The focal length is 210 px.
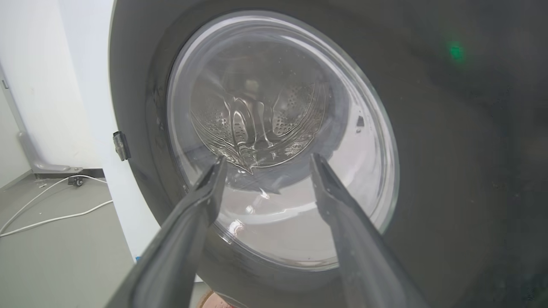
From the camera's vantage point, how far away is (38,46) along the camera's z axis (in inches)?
29.37

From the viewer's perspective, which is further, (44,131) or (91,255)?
(44,131)

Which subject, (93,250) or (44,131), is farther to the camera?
(44,131)

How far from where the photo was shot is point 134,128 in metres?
0.336

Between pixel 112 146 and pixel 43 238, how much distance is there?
68.5 centimetres

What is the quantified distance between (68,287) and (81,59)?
64.8cm

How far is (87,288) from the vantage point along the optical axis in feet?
1.838

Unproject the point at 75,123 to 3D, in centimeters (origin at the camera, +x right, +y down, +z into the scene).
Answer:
(-85.6, -11.2, 89.3)

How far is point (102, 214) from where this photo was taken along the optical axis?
2.678 feet

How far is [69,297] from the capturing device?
1.760 feet

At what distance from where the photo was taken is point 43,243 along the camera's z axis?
67.7cm

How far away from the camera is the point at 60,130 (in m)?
0.897

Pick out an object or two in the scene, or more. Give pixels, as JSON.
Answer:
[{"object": "glass", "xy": [278, 128]}]

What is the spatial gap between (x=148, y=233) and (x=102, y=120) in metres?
0.269

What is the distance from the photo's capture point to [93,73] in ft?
1.052

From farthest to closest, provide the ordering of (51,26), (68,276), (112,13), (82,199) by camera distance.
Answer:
(82,199)
(51,26)
(68,276)
(112,13)

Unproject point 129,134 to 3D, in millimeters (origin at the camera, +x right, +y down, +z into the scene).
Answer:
(-232, -23, 341)

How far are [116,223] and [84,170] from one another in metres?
0.418
